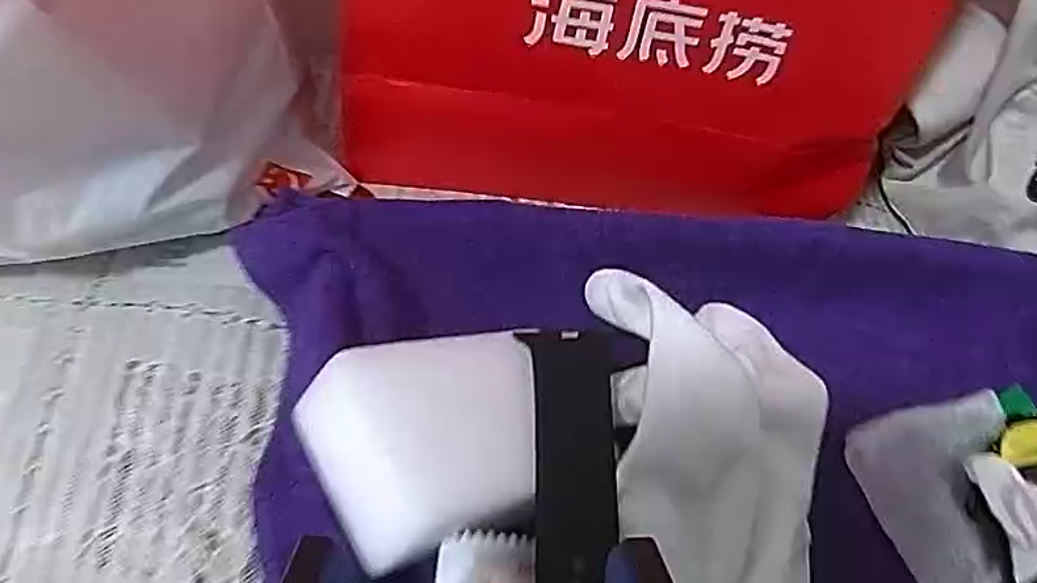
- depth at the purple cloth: 0.310 metres.
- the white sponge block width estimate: 0.062 metres.
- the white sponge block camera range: 0.192 metres.
